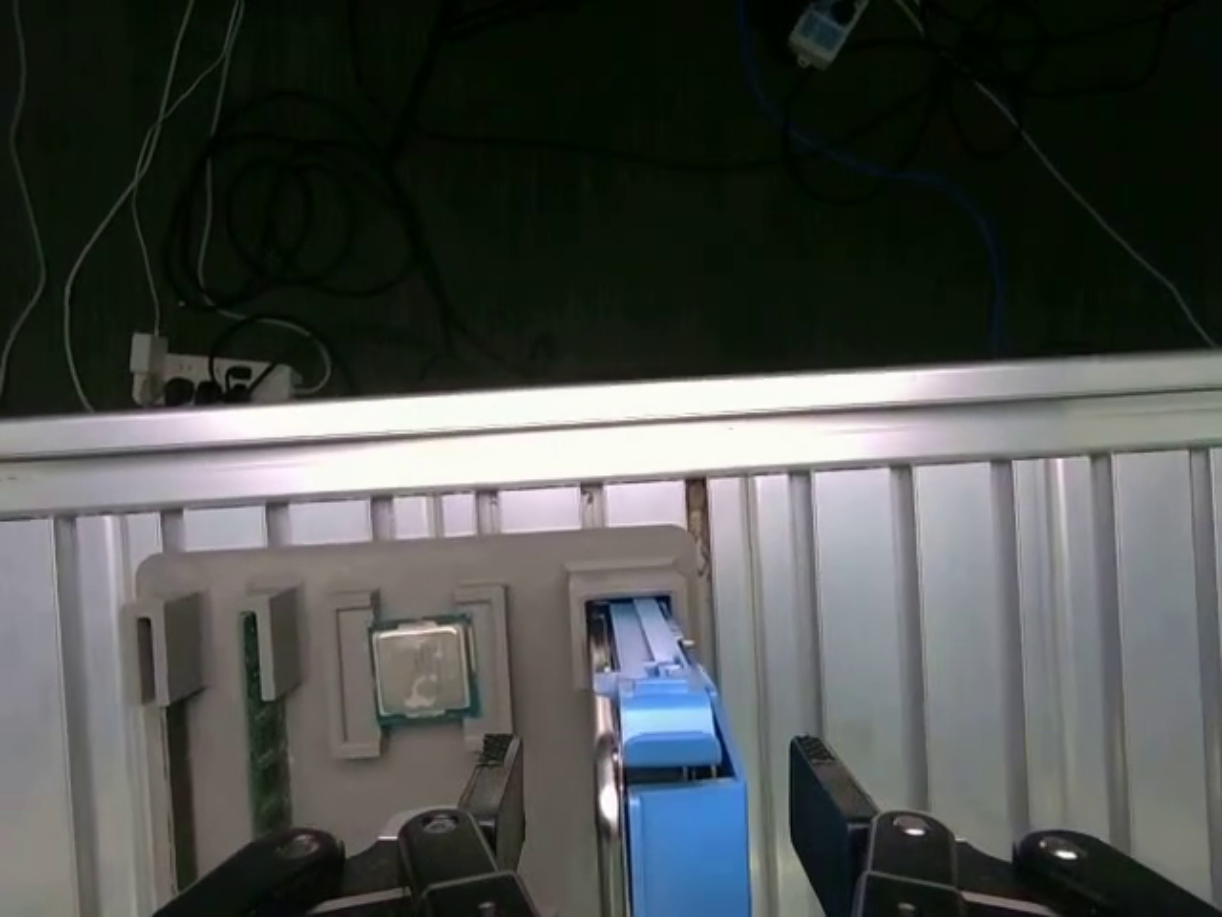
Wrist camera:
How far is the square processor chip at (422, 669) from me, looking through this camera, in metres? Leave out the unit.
0.266

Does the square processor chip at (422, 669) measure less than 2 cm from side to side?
No.

